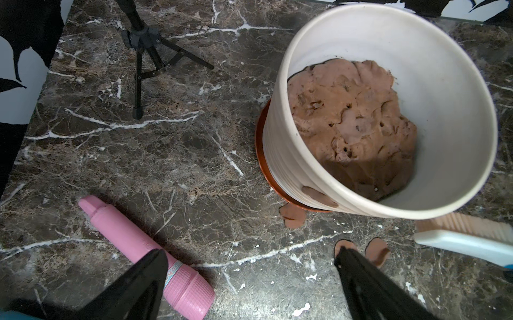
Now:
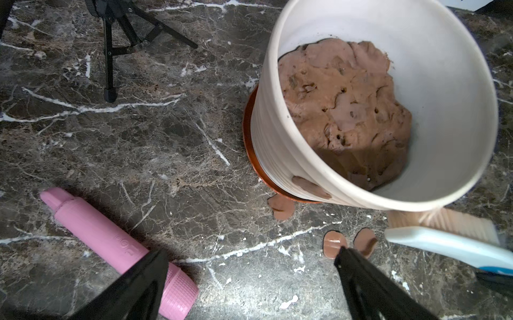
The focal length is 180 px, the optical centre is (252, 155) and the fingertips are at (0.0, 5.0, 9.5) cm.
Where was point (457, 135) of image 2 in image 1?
[461, 147]
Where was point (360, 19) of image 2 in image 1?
[362, 42]
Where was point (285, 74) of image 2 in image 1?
[294, 92]
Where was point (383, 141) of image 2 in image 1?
[389, 153]
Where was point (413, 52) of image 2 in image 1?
[414, 69]
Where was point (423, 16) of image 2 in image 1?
[420, 38]
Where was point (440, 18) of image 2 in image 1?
[436, 39]
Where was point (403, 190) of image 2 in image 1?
[410, 199]
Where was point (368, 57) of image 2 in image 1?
[371, 75]
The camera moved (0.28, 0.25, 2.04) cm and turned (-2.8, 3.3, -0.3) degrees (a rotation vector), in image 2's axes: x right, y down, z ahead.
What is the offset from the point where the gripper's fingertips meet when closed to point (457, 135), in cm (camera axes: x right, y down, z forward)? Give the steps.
In image 1: (461, 147)
Lens distortion: small
With the camera's turn undone = (461, 147) rotated by (2.8, -3.3, 0.3) degrees = (439, 140)
Parallax in x = 439 - 457 = -18 px
Pixels from centre = 439 - 252 = 187 px
Depth = (focal length * move right - pixels from centre * move ahead) / parallax = (180 * 0.28 - 187 * 2.04) / (-18) = (50.4 - 381.48) / (-18) = -331.08 / (-18) = 18.4 cm
Right of the camera ≈ 21.1 cm
Down from the camera ≈ -1.9 cm
Offset = (right, down, depth) - fingertips = (21.1, -1.9, 18.4) - (0.0, 5.0, 9.5) = (21.1, -6.9, 8.9) cm
If I closed now, would that point be between the fingertips? no
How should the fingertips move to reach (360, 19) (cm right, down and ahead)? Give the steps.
In image 1: (362, 42)
Lens distortion: small
With the camera's turn undone = (362, 42) rotated by (2.8, -3.3, 0.3) degrees = (352, 34)
Parallax in y = 34 - 19 = 15 px
Pixels from centre = 34 - 155 = -121 px
Depth = (focal length * move down - pixels from centre * move ahead) / parallax = (180 * 0.25 - (-121) * 2.04) / 15 = (45 - (-246.84)) / 15 = 291.84 / 15 = 19.5 cm
Right of the camera ≈ 11.7 cm
Down from the camera ≈ -13.9 cm
Offset = (right, down, depth) - fingertips = (11.7, -13.9, 19.5) - (0.0, 5.0, 9.5) = (11.7, -18.9, 10.0) cm
If I closed now, would that point be between the fingertips? no
